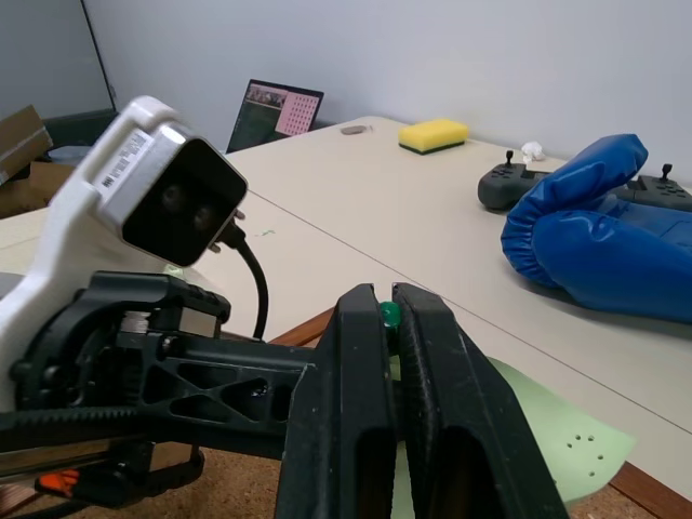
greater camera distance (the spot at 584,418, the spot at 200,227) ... The spot at 200,227.
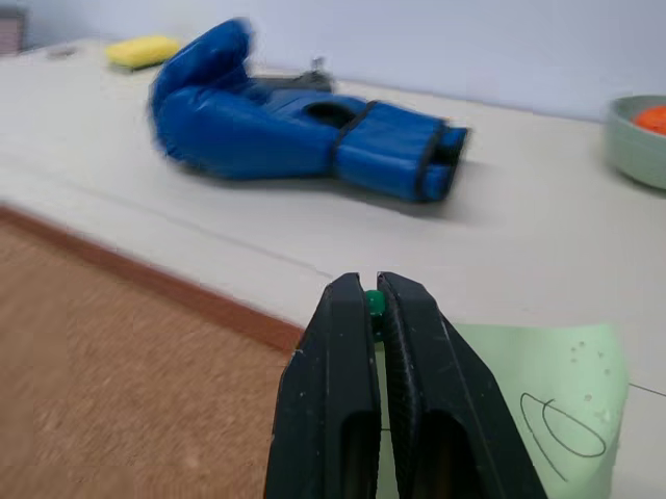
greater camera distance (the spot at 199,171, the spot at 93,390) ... The spot at 199,171.
